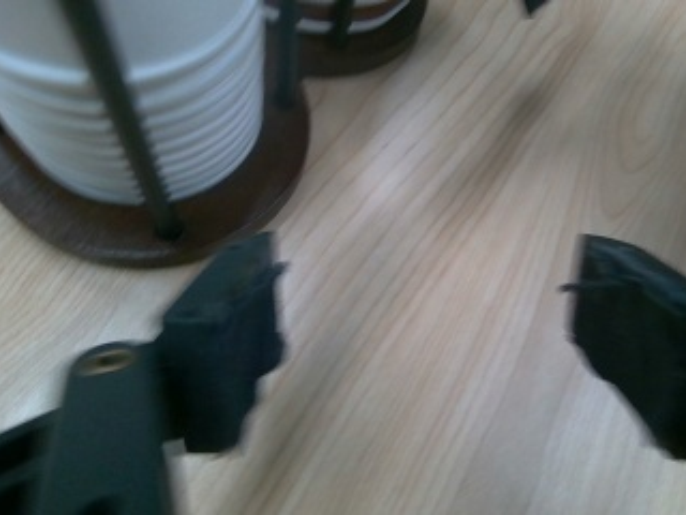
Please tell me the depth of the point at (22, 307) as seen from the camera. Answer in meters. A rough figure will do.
Its depth is about 0.14 m.
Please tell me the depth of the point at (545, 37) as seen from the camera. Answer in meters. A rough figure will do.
Its depth is about 0.23 m.
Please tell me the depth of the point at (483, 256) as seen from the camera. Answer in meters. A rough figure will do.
Its depth is about 0.18 m.
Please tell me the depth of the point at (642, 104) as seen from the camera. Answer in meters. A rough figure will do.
Its depth is about 0.22 m.
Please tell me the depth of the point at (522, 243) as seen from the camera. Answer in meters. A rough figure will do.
Its depth is about 0.18 m.
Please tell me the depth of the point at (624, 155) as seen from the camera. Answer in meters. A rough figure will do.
Its depth is about 0.21 m.
